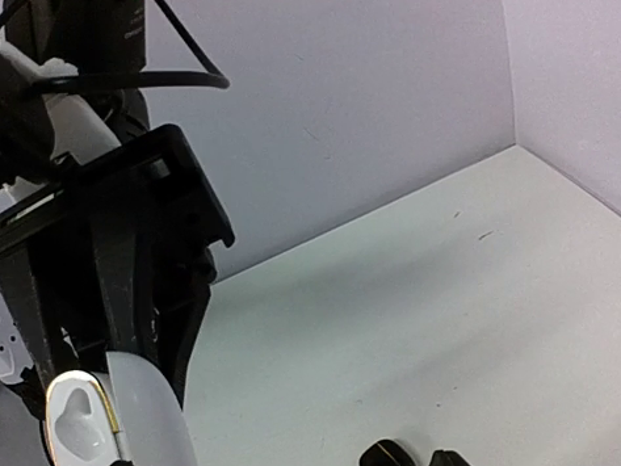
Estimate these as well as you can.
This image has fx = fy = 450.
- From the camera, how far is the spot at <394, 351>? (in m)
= 0.504
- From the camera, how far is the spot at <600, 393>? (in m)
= 0.380
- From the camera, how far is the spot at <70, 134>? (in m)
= 0.151
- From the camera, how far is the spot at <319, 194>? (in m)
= 0.683
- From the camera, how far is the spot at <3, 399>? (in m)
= 0.604
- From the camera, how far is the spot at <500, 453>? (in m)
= 0.373
